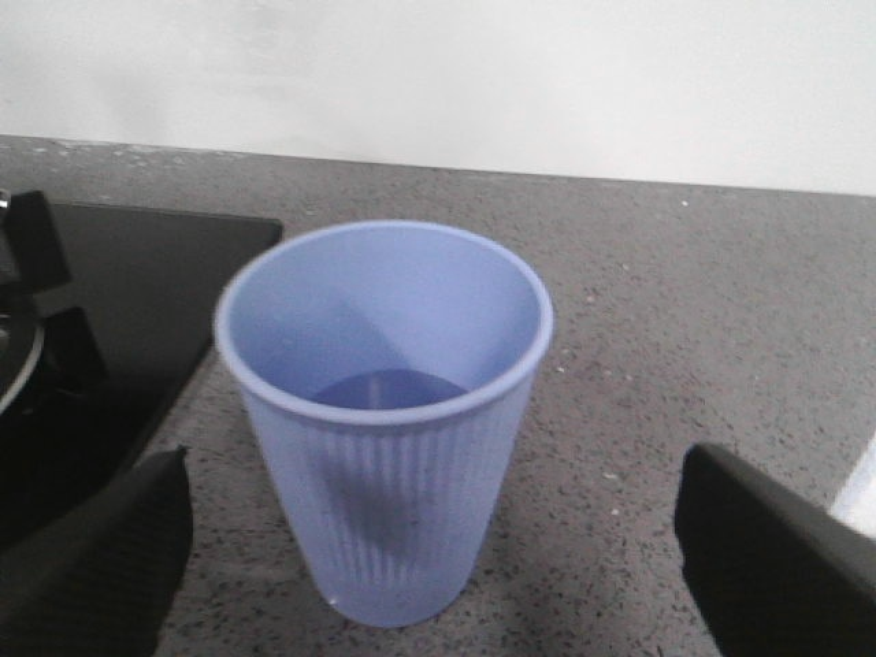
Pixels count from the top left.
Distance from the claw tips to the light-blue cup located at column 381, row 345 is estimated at 10.1 centimetres.
